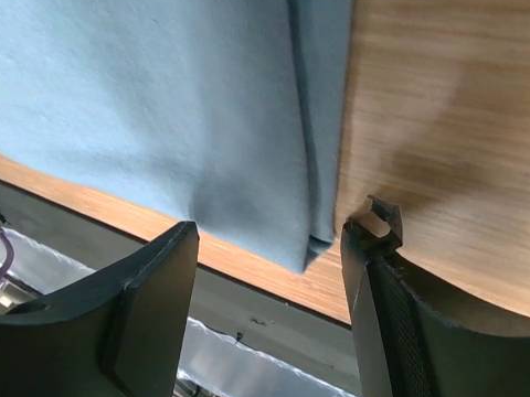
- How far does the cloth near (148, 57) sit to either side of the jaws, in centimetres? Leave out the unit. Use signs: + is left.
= 2.9
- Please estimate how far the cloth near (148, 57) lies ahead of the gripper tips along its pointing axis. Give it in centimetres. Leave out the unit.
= 0.8
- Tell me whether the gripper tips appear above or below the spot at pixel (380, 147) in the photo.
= below
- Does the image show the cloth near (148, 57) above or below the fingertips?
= above
